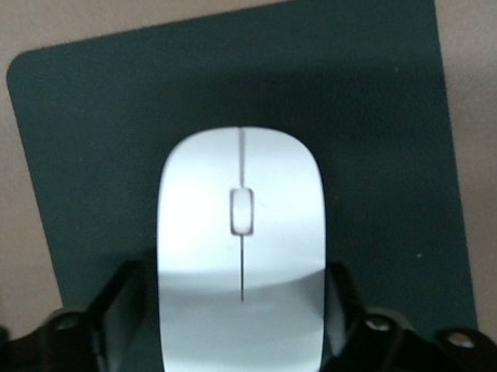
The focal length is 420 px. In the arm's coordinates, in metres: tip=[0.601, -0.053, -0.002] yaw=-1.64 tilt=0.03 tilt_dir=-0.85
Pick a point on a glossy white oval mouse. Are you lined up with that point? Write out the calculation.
Glossy white oval mouse: at (243, 256)
Spot straight below the gripper: (233, 295)
Offset right in the picture ≈ 0.004 m
Offset up in the picture ≈ 0.023 m
Picture right, in the arm's axes = (cos(yaw), sin(yaw)) = (cos(-1.64), sin(-1.64)) = (-0.069, -0.998)
Picture up, in the arm's axes = (-sin(yaw), cos(yaw)) = (0.998, -0.069)
Move = offset right · picture right + offset up · picture up = 0.004 · (-0.069, -0.998) + 0.023 · (0.998, -0.069) = (0.023, -0.006) m
Goal = tip + move = (0.601, -0.053) + (0.023, -0.006) = (0.624, -0.059) m
Distance to move = √(0.023² + (-0.006)²) = 0.024 m
Lined up (within 0.02 m)? 0.024 ≥ 0.02, so no
